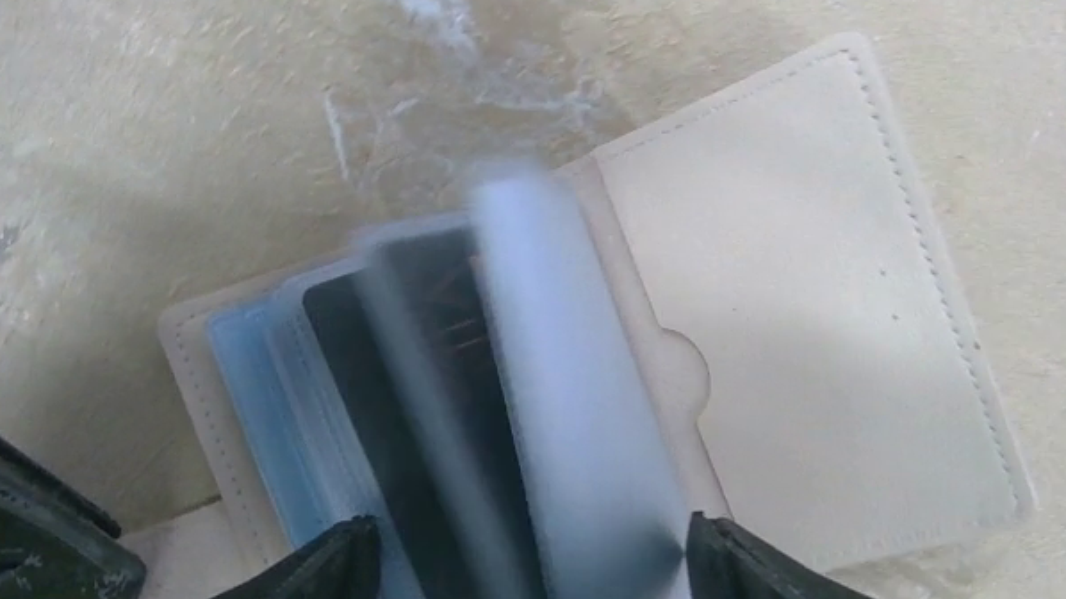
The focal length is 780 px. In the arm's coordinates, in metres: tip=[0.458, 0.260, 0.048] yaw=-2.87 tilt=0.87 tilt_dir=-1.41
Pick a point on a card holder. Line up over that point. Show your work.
Card holder: pixel (813, 343)
Where the gripper would land: (534, 557)
Error right in the picture ~ 0.072 m
Error up in the picture ~ 0.045 m
Picture right, in the arm's axes = (cos(yaw), sin(yaw)) = (cos(-2.87), sin(-2.87)) = (-0.963, -0.268)
Picture up, in the arm's axes = (-sin(yaw), cos(yaw)) = (0.268, -0.963)
Move = error right * picture right + error up * picture up = 0.072 * (-0.963, -0.268) + 0.045 * (0.268, -0.963) = (-0.057, -0.063) m
Goal = tip + move = (0.458, 0.260) + (-0.057, -0.063) = (0.401, 0.197) m
Length of the move = sqrt((-0.057)**2 + (-0.063)**2) = 0.085 m
Lined up before the move (within 0.02 m)? 0.085 >= 0.02, so no
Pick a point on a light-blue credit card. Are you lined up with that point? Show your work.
Light-blue credit card: pixel (578, 500)
Where the gripper would land: (534, 557)
Error right in the picture ~ 0.005 m
Error up in the picture ~ 0.011 m
Picture right, in the arm's axes = (cos(yaw), sin(yaw)) = (cos(-2.87), sin(-2.87)) = (-0.963, -0.268)
Picture up, in the arm's axes = (-sin(yaw), cos(yaw)) = (0.268, -0.963)
Move = error right * picture right + error up * picture up = 0.005 * (-0.963, -0.268) + 0.011 * (0.268, -0.963) = (-0.002, -0.012) m
Goal = tip + move = (0.458, 0.260) + (-0.002, -0.012) = (0.456, 0.248) m
Length of the move = sqrt((-0.002)**2 + (-0.012)**2) = 0.012 m
Lined up (within 0.02 m)? 0.012 < 0.02, so yes
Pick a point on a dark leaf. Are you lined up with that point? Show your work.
Dark leaf: pixel (421, 466)
Where the gripper would land: (534, 557)
Error right in the picture ~ -0.021 m
Error up in the picture ~ 0.017 m
Picture right, in the arm's axes = (cos(yaw), sin(yaw)) = (cos(-2.87), sin(-2.87)) = (-0.963, -0.268)
Picture up, in the arm's axes = (-sin(yaw), cos(yaw)) = (0.268, -0.963)
Move = error right * picture right + error up * picture up = -0.021 * (-0.963, -0.268) + 0.017 * (0.268, -0.963) = (0.025, -0.011) m
Goal = tip + move = (0.458, 0.260) + (0.025, -0.011) = (0.483, 0.249) m
Length of the move = sqrt(0.025**2 + (-0.011)**2) = 0.027 m
Lined up (within 0.02 m)? 0.027 >= 0.02, so no
